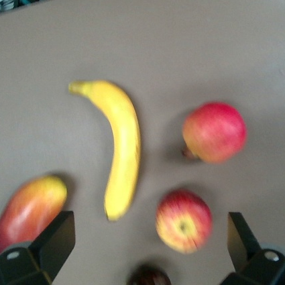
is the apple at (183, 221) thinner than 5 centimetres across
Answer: no
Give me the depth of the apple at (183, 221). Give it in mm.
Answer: ~307 millimetres
